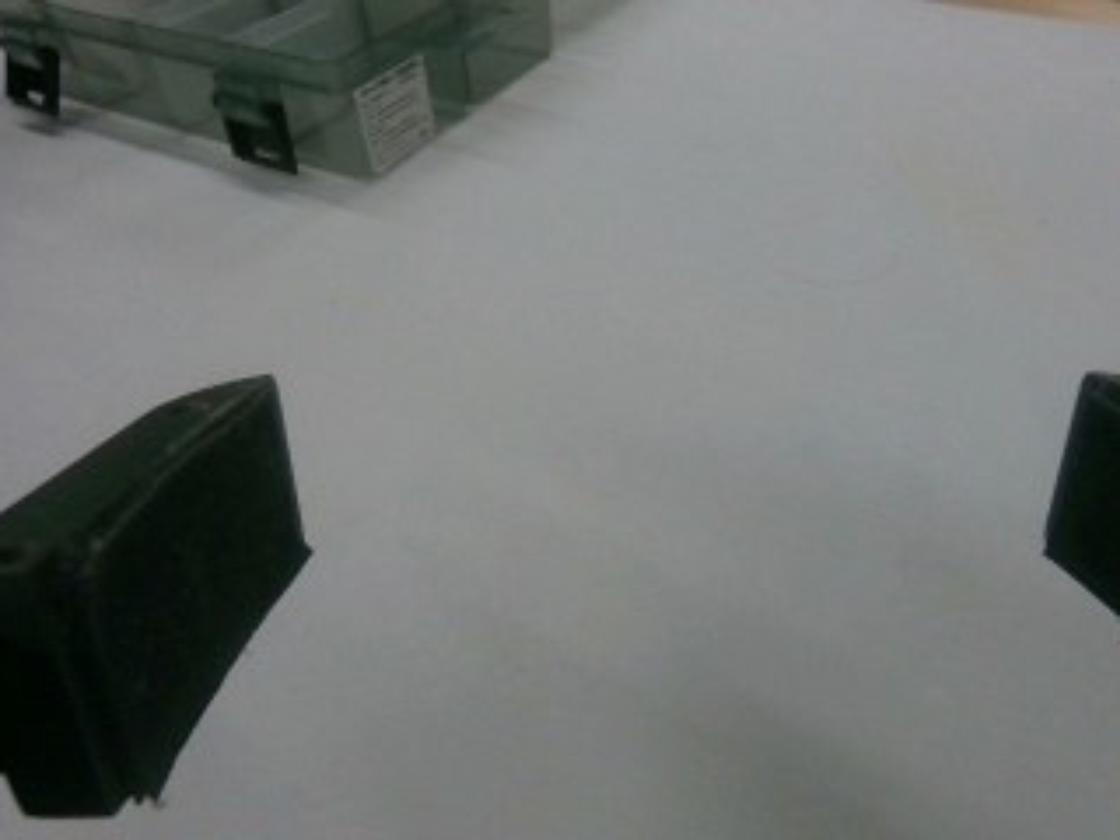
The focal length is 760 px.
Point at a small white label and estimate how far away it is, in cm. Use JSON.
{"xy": [393, 110], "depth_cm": 26.0}
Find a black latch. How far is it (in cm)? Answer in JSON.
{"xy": [33, 92], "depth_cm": 29.7}
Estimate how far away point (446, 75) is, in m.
0.279
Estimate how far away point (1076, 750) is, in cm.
13.0
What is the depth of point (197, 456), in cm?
7.0
